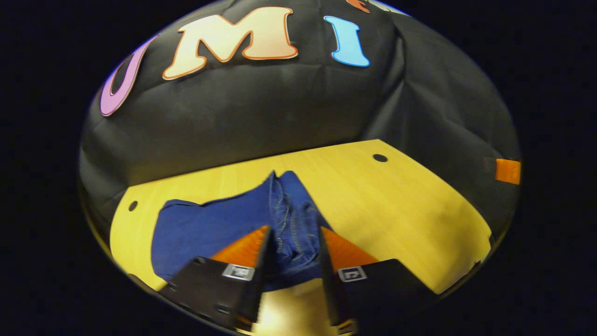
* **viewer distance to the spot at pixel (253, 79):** 11.0 inches
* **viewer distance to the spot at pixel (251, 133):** 14.6 inches
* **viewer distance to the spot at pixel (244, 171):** 15.5 inches
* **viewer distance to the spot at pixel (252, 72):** 10.4 inches
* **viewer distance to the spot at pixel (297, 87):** 12.9 inches
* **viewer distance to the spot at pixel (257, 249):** 3.7 inches
